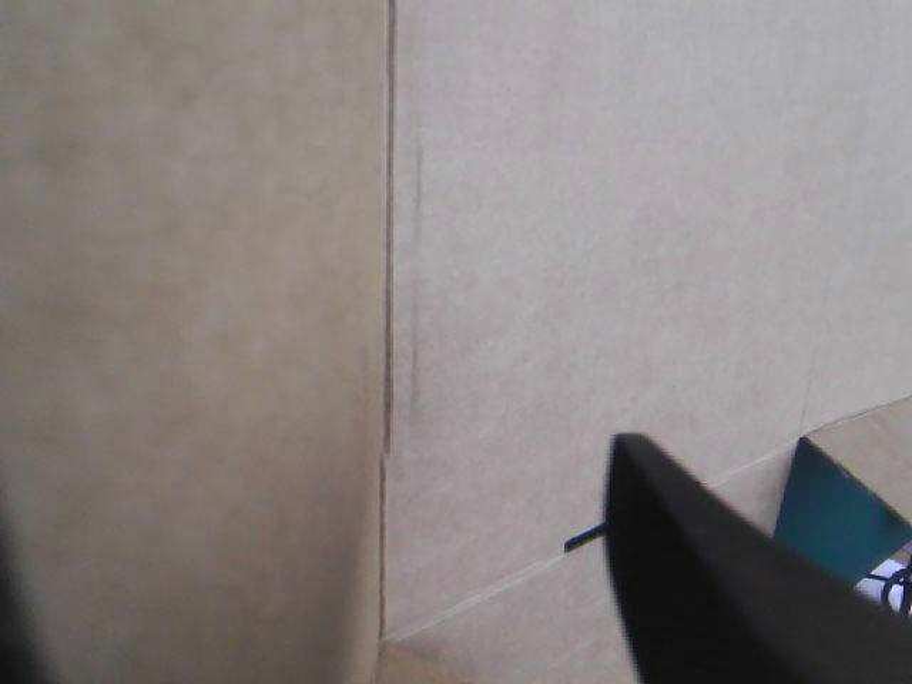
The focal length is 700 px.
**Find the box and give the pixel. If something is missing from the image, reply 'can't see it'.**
(572, 257)

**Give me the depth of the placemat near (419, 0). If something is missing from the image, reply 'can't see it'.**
can't see it

